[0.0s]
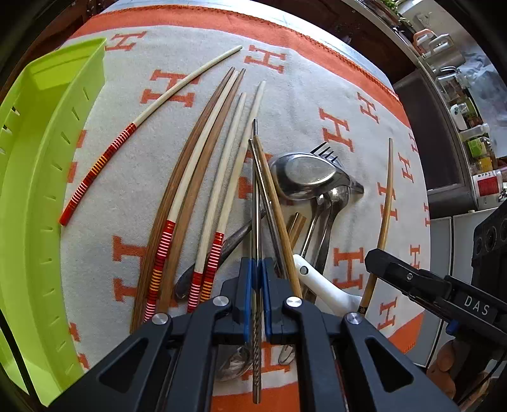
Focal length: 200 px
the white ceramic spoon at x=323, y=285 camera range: 5.4 inches
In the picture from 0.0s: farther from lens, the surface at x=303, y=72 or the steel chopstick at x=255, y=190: The surface at x=303, y=72
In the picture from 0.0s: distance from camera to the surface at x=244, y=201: 5.5 inches
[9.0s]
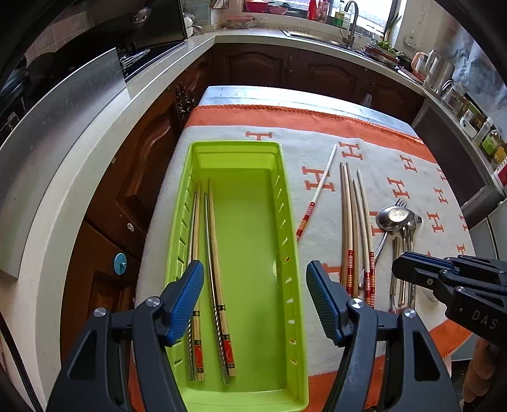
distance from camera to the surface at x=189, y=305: 3.5 inches
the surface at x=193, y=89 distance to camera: 20.0 inches
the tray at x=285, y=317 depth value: 6.9 inches
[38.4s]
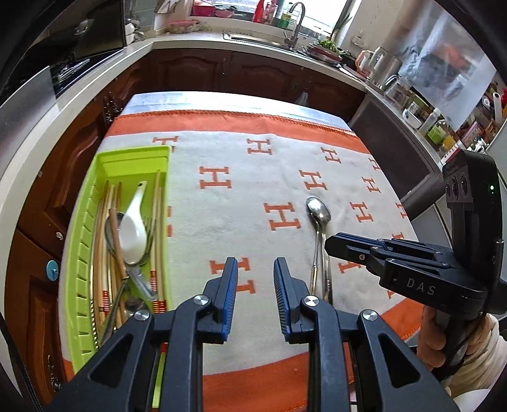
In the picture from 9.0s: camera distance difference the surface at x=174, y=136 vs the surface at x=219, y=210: 8.2 inches
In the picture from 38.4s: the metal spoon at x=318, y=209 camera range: 11.5 inches
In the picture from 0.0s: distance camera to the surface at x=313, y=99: 7.2 inches
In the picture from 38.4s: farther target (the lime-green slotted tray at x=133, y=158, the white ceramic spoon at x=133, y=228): The lime-green slotted tray
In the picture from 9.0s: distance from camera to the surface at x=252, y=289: 7.6 inches
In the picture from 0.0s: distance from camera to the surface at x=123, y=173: 4.4 inches
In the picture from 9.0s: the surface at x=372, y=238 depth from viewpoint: 9.2 inches
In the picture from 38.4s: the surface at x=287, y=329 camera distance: 2.6 inches
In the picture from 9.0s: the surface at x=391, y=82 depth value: 23.7 inches
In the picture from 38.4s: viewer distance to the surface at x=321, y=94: 32.5 inches
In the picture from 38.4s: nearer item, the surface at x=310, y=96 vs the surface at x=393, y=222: The surface at x=393, y=222
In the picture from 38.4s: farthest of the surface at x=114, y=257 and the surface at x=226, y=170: The surface at x=226, y=170
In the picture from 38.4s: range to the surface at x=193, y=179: 10.8 inches
